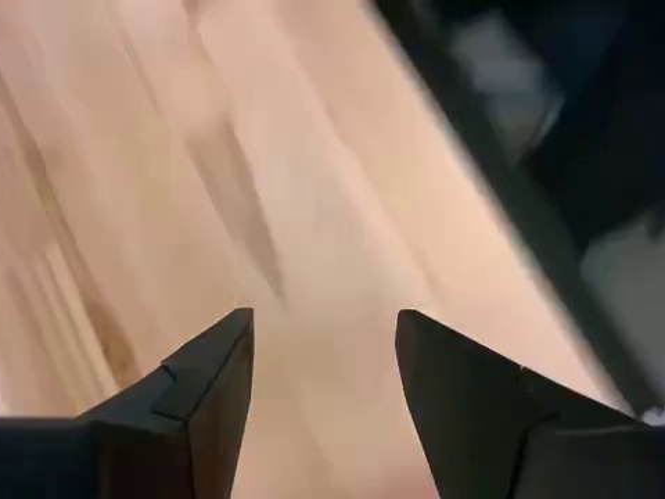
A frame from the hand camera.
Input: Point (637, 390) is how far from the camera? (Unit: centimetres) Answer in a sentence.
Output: The z-distance from the camera to point (637, 390) is 24.2 centimetres.
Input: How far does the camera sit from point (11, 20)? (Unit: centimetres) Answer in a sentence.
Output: The distance between the lens and point (11, 20) is 28.2 centimetres.
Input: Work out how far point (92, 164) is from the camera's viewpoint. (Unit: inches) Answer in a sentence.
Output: Along the camera's viewing axis, point (92, 164) is 10.5 inches out.
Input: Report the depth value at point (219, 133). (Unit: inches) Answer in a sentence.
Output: Point (219, 133) sits 10.5 inches from the camera.
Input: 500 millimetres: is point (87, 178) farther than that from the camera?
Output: No.
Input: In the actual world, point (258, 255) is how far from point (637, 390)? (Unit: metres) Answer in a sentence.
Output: In the real scene, point (258, 255) and point (637, 390) are separated by 0.211 metres, point to point.
